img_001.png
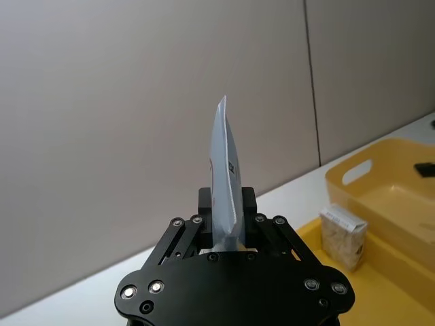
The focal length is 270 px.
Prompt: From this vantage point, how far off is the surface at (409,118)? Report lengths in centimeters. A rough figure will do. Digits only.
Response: 77

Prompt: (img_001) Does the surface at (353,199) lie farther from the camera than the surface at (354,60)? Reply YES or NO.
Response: NO

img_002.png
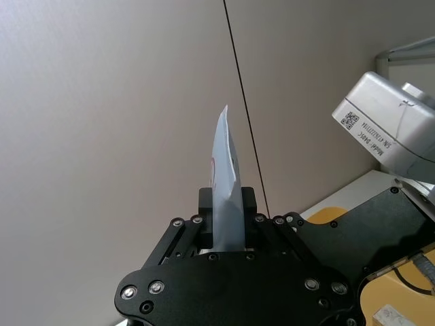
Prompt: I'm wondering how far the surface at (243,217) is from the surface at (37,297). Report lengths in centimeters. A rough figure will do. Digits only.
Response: 47

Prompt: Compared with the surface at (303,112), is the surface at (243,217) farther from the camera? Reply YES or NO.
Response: NO

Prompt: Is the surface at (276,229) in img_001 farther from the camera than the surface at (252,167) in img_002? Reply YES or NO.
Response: NO

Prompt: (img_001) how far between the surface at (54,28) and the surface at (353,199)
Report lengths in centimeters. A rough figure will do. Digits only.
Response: 51

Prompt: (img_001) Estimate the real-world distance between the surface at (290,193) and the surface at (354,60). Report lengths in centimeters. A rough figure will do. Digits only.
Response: 34

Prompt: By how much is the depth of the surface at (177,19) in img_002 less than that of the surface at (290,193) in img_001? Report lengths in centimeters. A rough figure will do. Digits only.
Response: 21

